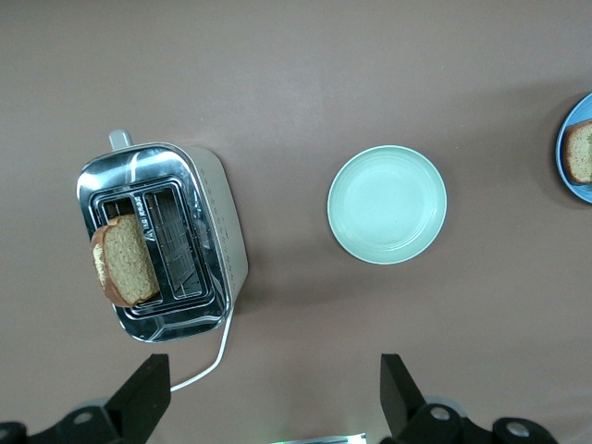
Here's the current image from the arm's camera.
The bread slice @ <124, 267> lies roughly 12.7 inches from the fingertips.
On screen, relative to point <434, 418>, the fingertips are higher.
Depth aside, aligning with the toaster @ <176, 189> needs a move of 5.4 inches to the left and 3.3 inches up.
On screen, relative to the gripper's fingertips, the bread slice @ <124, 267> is higher.
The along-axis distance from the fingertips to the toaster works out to 10.7 inches.
